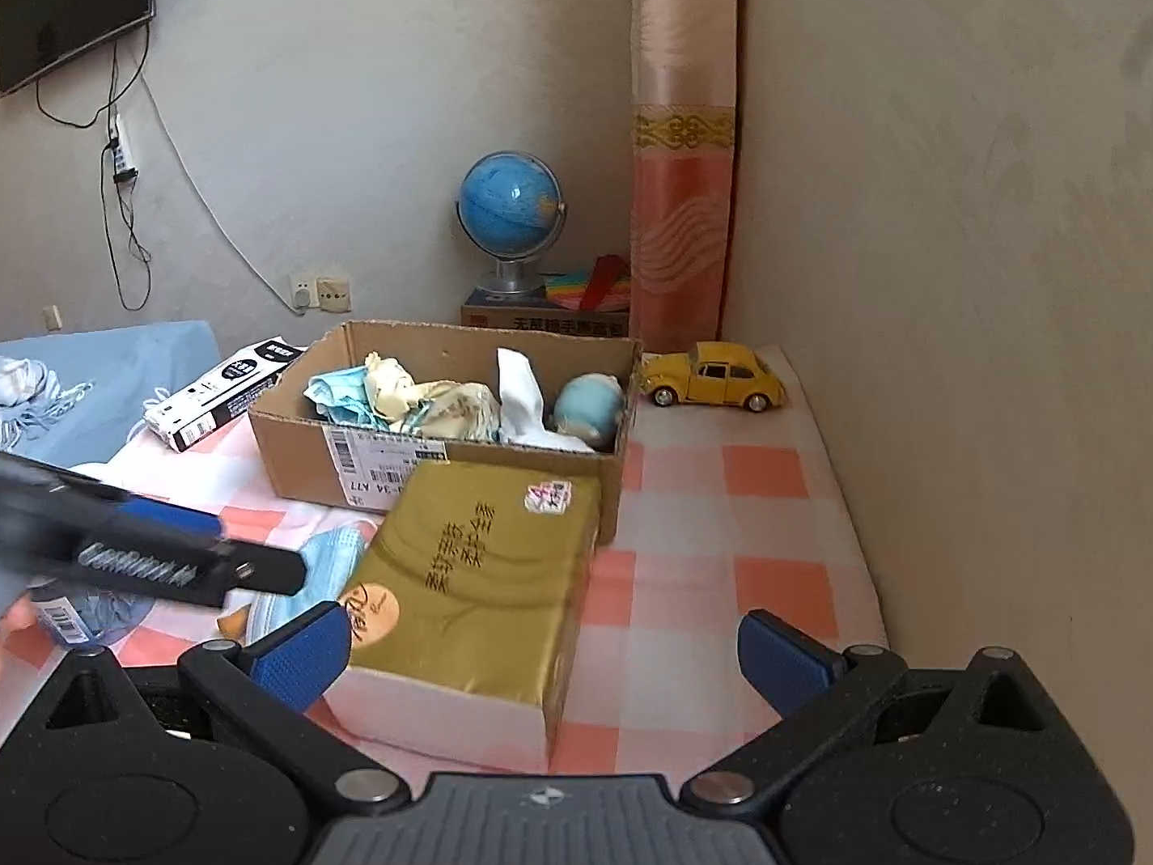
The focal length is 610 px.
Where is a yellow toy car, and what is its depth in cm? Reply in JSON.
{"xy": [722, 375], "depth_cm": 44.9}
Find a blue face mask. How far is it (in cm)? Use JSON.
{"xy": [331, 553], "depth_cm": 29.1}
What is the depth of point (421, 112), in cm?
111.5
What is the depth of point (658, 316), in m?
0.90
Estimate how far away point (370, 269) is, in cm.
135.0
